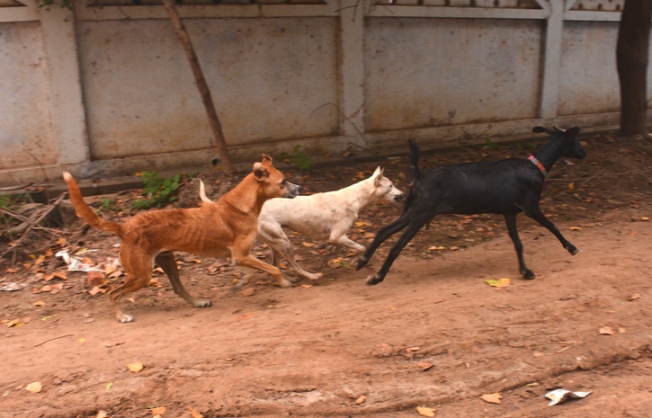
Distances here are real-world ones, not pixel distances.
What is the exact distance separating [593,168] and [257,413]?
8.14 m

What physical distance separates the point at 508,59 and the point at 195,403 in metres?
9.88

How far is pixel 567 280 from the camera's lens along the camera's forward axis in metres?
6.55

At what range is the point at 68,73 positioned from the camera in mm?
8750

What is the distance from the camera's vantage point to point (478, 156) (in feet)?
36.6

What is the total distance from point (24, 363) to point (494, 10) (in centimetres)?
1005

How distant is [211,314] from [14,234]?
3.04 metres

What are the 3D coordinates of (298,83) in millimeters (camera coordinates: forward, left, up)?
(10328, 455, 2055)

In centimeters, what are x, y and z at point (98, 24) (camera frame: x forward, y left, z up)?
(890, 320, 259)

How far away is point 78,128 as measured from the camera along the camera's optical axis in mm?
8922

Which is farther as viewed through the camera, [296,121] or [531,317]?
[296,121]

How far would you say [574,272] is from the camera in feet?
22.3

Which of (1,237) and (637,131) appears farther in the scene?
(637,131)

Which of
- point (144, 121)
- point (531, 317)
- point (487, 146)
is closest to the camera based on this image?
point (531, 317)

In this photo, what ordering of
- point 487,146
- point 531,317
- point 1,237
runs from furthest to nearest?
point 487,146 > point 1,237 > point 531,317

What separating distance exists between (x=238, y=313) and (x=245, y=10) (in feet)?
17.5

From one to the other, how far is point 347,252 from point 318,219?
1058mm

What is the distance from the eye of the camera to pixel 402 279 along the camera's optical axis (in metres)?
7.04

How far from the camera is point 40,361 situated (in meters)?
5.21

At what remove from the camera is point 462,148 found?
1143 centimetres

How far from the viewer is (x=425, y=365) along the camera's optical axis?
16.8 ft

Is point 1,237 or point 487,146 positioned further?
point 487,146

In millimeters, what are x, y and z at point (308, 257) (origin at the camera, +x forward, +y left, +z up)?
(7648, 217, -587)
